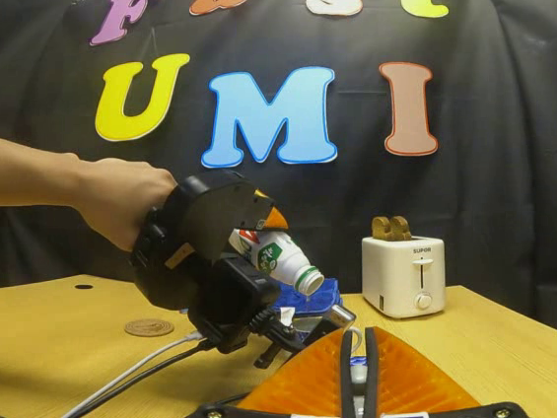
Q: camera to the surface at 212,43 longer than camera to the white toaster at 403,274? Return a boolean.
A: true
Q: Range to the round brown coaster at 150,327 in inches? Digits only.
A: 19.5
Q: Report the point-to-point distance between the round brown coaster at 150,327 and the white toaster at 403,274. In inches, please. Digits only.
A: 18.5
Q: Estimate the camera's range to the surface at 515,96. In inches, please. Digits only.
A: 23.3
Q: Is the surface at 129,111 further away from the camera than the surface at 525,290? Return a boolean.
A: true
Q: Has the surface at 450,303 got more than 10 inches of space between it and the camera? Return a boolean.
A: true
